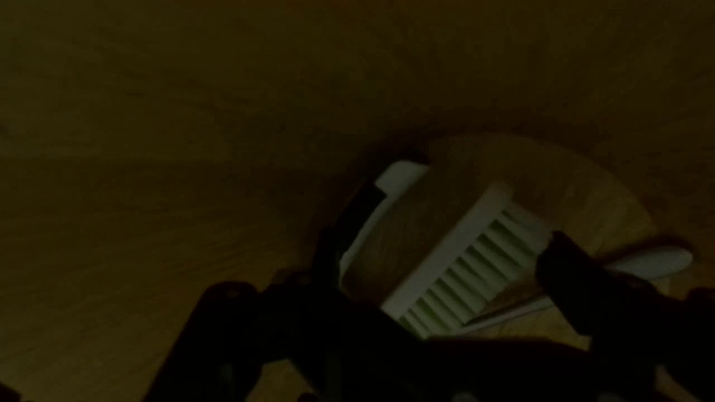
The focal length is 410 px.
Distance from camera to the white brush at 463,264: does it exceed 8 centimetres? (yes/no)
yes
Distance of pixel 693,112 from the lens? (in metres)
0.105
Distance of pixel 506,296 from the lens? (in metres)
0.183
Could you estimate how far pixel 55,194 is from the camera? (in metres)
0.090
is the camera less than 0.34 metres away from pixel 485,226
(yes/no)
yes
